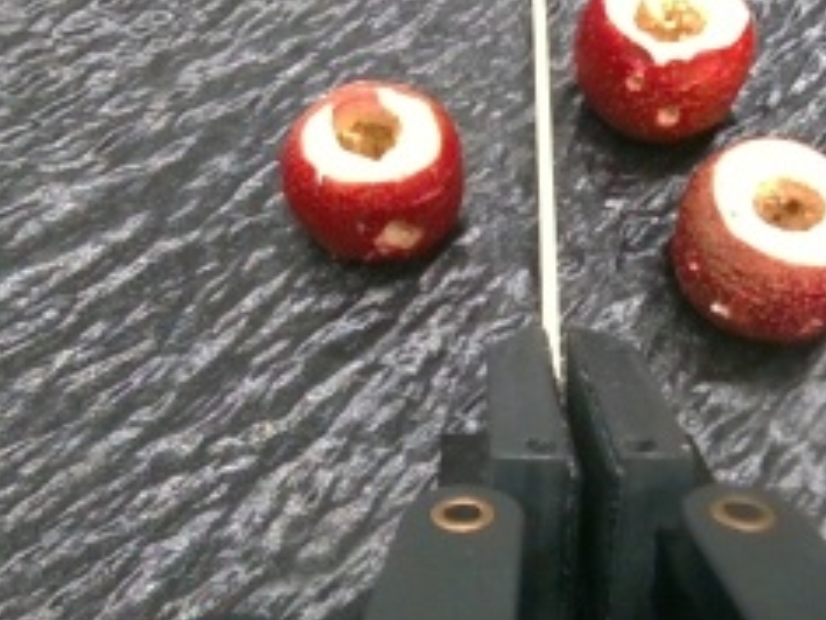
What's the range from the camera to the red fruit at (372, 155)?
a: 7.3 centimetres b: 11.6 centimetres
b
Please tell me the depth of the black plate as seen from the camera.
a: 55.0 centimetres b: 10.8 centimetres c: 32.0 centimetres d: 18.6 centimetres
b
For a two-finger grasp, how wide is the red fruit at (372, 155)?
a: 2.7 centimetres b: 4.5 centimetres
a
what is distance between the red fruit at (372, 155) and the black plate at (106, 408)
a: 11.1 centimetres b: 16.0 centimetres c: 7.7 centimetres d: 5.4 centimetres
d
